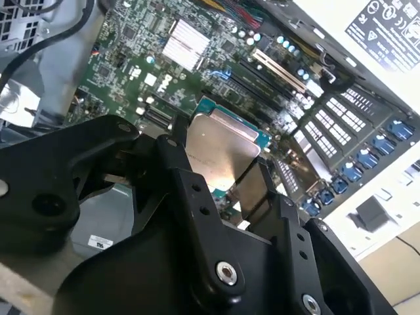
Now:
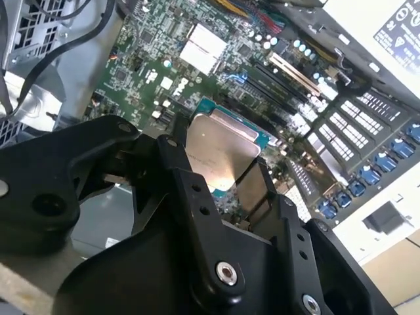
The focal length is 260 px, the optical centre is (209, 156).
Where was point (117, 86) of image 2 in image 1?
[101, 82]
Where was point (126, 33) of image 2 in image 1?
[108, 28]
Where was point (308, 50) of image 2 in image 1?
[292, 47]
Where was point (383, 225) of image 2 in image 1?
[369, 222]
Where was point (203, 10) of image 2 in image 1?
[185, 6]
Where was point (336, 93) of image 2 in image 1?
[322, 90]
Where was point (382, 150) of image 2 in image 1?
[364, 147]
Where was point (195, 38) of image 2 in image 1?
[177, 34]
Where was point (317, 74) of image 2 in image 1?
[301, 71]
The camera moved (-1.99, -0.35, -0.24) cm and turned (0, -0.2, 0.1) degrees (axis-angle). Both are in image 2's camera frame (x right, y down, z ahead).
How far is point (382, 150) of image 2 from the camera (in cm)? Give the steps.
Match in image 1: (364, 147)
Lens distortion: small
Without the rotation = (364, 147) rotated by (0, 0.2, -0.1) degrees = (365, 147)
Disparity in x = 365 - 382 = -17 px
Pixels from centre = 365 - 209 = 156 px
Depth = (focal length · move right - pixels from centre · move ahead) / disparity = (260 · (-1.99) - 156 · (-0.24)) / (-17) = (-517.4 - (-37.44)) / (-17) = -479.96 / (-17) = 28.2 cm
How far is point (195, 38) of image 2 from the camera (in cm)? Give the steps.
Match in image 1: (177, 34)
Lens distortion: small
Without the rotation = (177, 34) rotated by (0, 0.2, -0.1) degrees = (178, 34)
Disparity in x = 178 - 195 = -17 px
Pixels from centre = 178 - 209 = -31 px
Depth = (focal length · move right - pixels from centre · move ahead) / disparity = (260 · (-1.99) - (-31) · (-0.24)) / (-17) = (-517.4 - 7.44) / (-17) = -524.84 / (-17) = 30.9 cm
